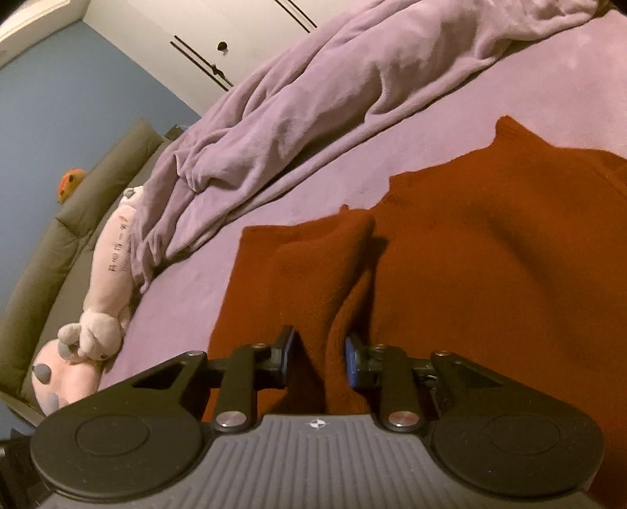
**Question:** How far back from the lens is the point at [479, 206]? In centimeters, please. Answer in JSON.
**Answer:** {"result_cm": 15.3}

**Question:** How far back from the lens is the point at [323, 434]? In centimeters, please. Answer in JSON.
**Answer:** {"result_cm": 5.3}

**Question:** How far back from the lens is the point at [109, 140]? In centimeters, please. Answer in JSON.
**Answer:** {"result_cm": 151.7}

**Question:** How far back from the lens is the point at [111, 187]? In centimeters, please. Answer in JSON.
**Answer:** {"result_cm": 127.0}

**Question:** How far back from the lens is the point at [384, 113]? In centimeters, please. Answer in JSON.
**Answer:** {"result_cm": 33.5}

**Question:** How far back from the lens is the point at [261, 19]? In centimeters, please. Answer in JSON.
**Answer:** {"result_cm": 142.2}

